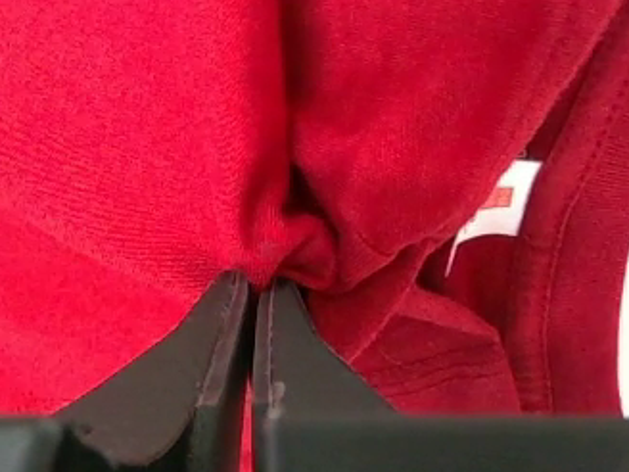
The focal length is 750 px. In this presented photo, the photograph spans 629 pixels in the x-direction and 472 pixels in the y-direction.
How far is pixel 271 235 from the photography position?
13.7 centimetres

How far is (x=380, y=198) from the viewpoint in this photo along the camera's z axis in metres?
0.141

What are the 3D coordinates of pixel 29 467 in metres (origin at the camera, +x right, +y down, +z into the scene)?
(-0.012, 0.010, 0.033)

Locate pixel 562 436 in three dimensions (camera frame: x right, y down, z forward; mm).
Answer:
(11, 9, 35)

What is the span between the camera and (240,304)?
12.3 cm

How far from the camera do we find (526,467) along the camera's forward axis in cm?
3.4

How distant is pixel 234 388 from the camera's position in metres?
0.089

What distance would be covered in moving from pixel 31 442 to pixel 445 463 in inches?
0.73

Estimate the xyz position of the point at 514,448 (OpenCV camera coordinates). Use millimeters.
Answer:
(9, 10, 34)

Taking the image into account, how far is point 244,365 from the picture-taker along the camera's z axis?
0.108 meters

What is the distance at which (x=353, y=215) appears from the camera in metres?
0.141

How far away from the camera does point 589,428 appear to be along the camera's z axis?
0.035 metres

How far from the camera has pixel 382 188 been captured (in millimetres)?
141
